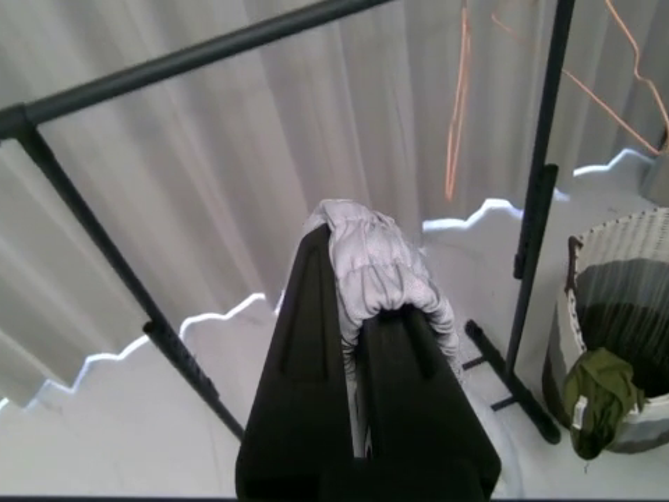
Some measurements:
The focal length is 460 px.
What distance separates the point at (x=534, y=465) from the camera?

approximately 47 inches

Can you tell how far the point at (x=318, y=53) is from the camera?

approximately 47 inches

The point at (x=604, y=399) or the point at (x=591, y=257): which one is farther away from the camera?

the point at (x=591, y=257)

